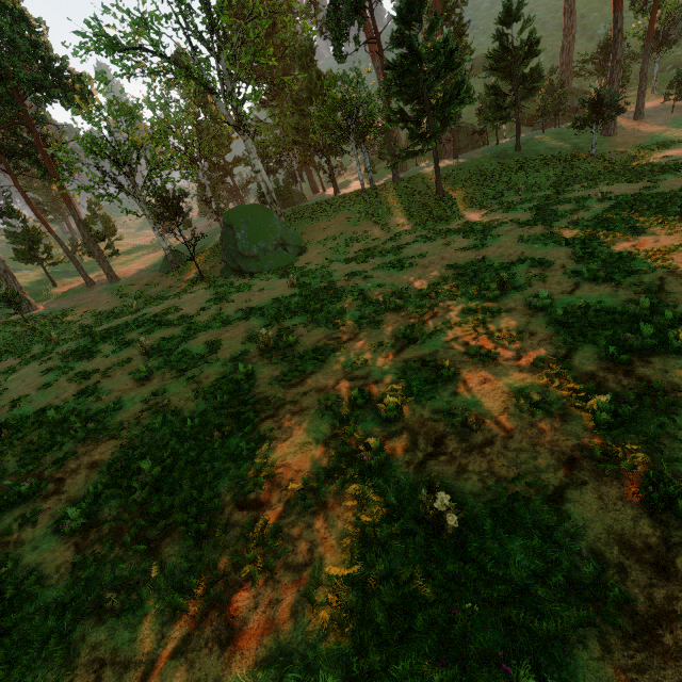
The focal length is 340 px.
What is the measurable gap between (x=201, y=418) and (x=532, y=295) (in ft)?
37.1

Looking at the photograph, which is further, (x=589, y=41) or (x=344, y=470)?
(x=589, y=41)

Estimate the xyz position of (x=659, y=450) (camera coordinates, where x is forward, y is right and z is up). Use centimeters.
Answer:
(519, 484, -166)

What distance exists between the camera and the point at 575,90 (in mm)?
42875

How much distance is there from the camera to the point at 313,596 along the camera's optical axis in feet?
15.5

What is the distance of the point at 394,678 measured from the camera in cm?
379

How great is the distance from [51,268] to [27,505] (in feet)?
183

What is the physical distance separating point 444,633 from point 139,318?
73.3 feet

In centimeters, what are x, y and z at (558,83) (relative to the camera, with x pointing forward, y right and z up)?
(3859, 2466, 2913)

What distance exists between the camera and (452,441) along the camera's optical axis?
6582 millimetres

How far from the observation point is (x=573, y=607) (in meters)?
3.88

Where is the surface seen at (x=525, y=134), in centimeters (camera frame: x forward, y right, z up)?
(4403, 2387, 2663)

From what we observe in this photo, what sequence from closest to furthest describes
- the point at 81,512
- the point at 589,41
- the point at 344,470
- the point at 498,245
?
the point at 344,470
the point at 81,512
the point at 498,245
the point at 589,41

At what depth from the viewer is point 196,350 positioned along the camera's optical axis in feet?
46.2

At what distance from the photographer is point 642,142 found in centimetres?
2844

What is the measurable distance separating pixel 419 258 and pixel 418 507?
16179 millimetres

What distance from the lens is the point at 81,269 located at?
36.3 m

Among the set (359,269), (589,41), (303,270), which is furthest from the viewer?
(589,41)

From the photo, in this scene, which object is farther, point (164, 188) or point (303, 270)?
point (164, 188)

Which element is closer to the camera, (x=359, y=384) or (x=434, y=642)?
(x=434, y=642)

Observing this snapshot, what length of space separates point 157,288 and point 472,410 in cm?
3121

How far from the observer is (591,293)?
10.8 meters

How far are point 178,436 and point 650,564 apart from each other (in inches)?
360
